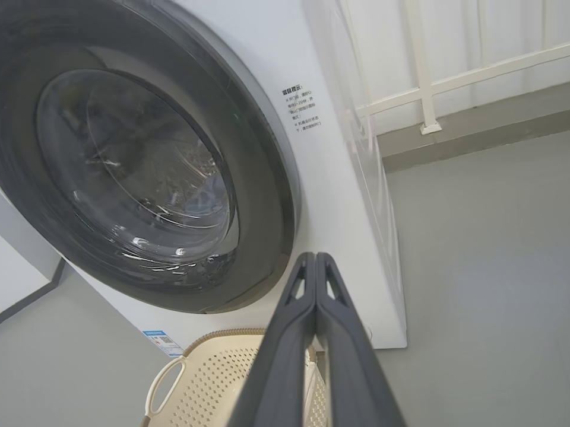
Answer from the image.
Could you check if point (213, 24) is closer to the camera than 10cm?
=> No.
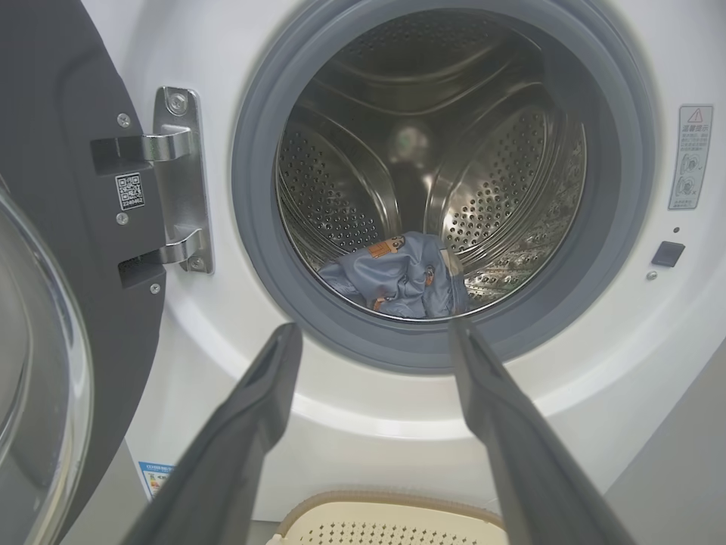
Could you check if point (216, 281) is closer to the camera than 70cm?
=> Yes.
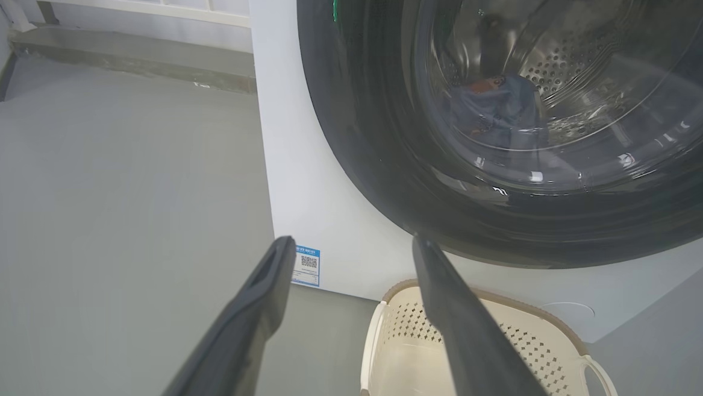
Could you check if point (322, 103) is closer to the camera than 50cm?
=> Yes.
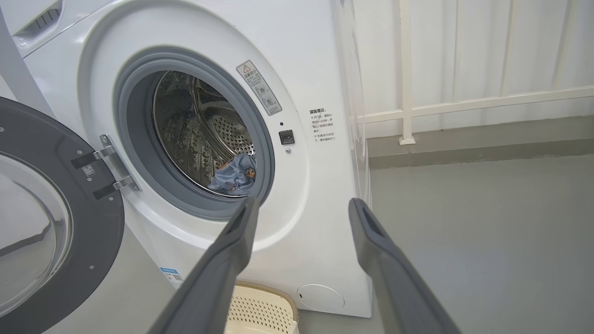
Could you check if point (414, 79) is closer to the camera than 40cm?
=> No.
